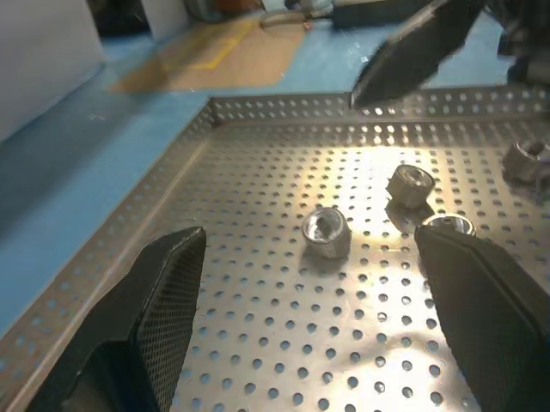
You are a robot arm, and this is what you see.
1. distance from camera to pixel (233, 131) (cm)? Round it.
44 cm
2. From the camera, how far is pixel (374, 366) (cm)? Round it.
19 cm
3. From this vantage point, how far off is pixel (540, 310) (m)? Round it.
0.06 m
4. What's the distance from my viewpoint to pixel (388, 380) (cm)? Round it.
19 cm
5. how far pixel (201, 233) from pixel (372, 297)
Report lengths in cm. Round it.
17 cm
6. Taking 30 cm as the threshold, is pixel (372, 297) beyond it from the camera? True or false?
false
